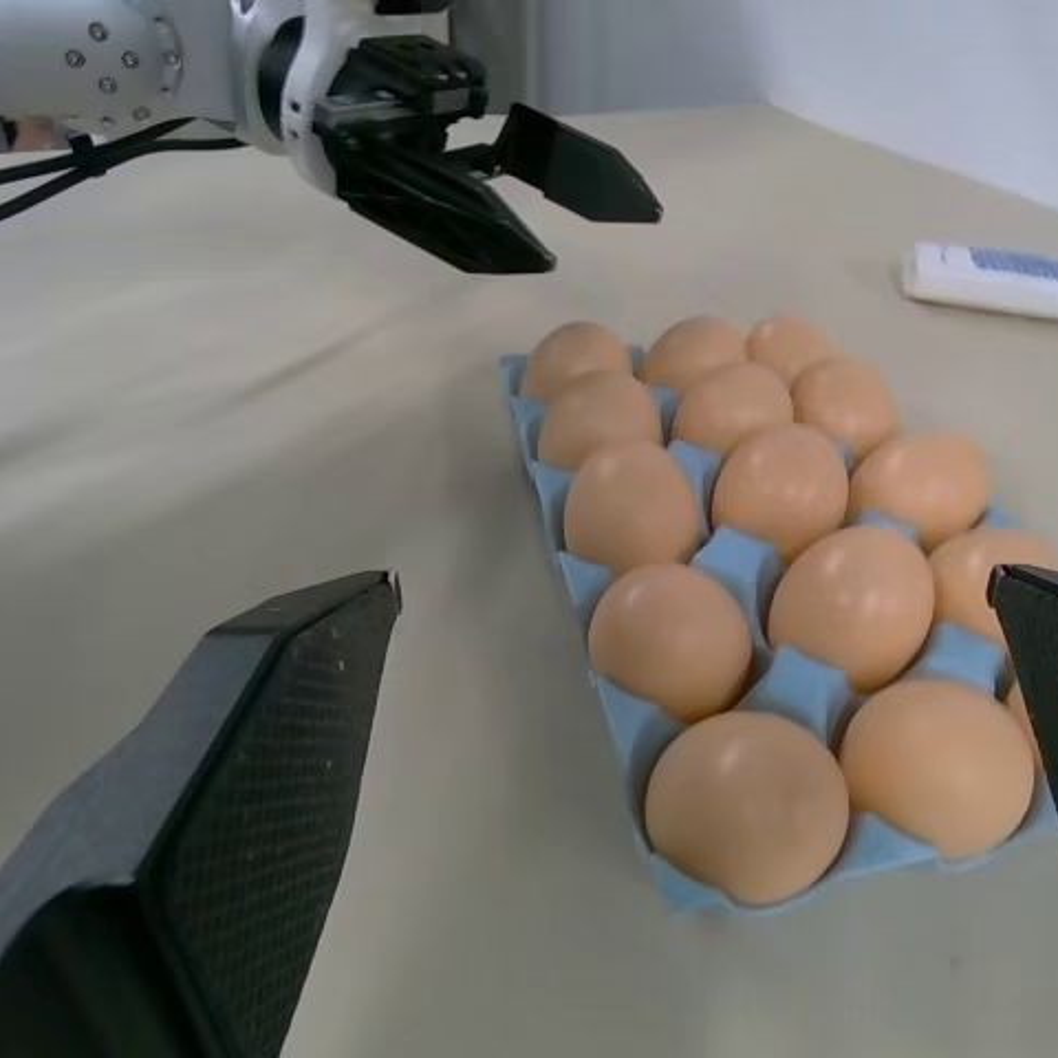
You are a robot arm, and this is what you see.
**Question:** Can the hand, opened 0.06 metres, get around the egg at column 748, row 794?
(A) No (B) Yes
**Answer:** (B) Yes

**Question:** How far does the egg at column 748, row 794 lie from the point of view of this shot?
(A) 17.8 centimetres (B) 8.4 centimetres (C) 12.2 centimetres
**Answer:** (A) 17.8 centimetres

